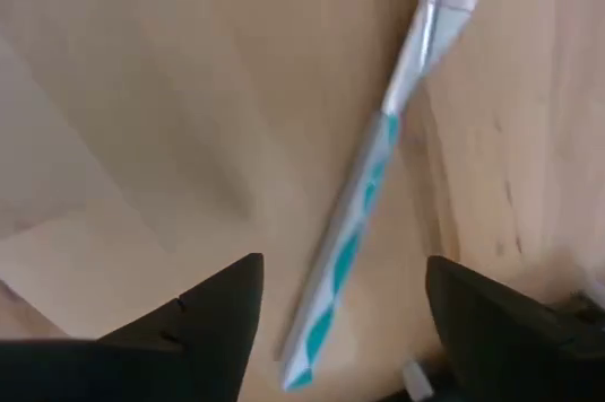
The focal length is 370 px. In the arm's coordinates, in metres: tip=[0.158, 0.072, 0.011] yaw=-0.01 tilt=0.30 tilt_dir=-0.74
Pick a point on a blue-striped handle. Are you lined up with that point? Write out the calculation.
Blue-striped handle: at (354, 236)
Spot straight below the gripper: (330, 217)
Offset right in the image ≈ 0.010 m
Offset up in the image ≈ -0.011 m
Image right, in the arm's axes = (cos(yaw), sin(yaw)) = (cos(-0.01), sin(-0.01)) = (1.000, -0.010)
Image up, in the arm's axes = (-sin(yaw), cos(yaw)) = (0.010, 1.000)
Move = offset right × image right + offset up × image up = 0.010 × (1.000, -0.010) + (-0.011) × (0.010, 1.000) = (0.010, -0.011) m
New position = tip + move = (0.158, 0.072) + (0.010, -0.011) = (0.168, 0.061) m
Length of the move = √(0.010² + (-0.011)²) = 0.015 m
Lined up (within 0.02 m)? 0.015 < 0.02, so yes
